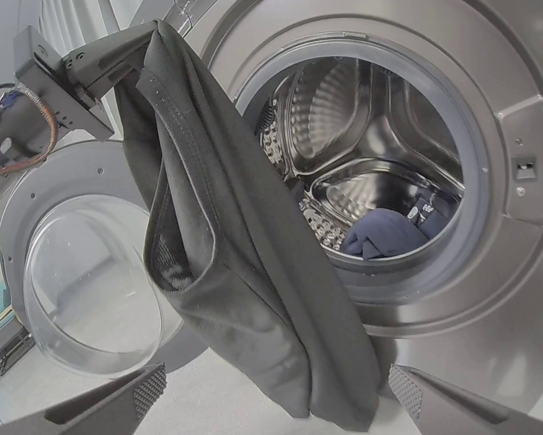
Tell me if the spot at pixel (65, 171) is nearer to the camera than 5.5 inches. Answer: no
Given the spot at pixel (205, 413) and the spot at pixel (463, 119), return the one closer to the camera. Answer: the spot at pixel (463, 119)
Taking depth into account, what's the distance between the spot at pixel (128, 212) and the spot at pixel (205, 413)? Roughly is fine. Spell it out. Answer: twenty-two inches
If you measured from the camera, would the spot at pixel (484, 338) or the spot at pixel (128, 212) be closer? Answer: the spot at pixel (484, 338)
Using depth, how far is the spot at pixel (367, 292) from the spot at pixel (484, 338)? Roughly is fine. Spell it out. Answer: seven inches
